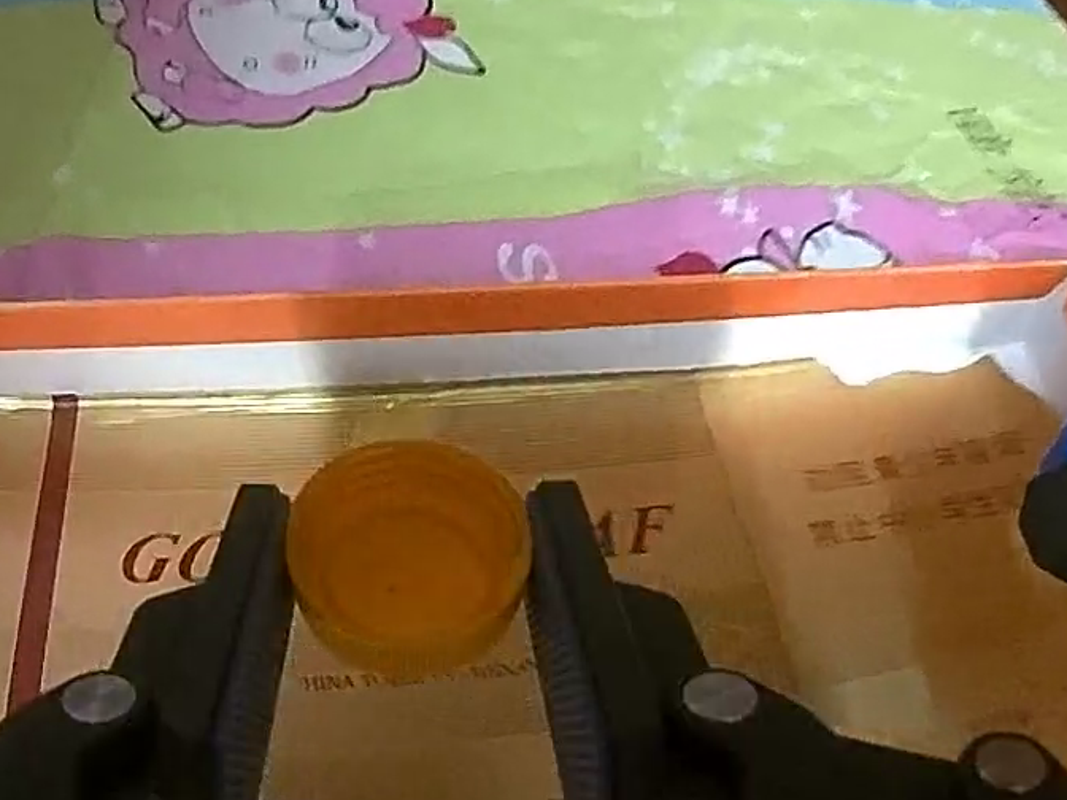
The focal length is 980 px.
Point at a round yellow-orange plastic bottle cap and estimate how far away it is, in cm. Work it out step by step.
Location: (410, 537)
Endpoints: (288, 558), (527, 558)
Apparent size = 527 − 288 = 239 px
True size ≈ 2.7 cm
Depth = focal length × true size / apparent size = 980 × 2.7 / 239 = 11.1 cm
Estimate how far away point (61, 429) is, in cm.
20.8
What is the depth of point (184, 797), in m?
0.070
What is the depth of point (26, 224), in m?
0.255
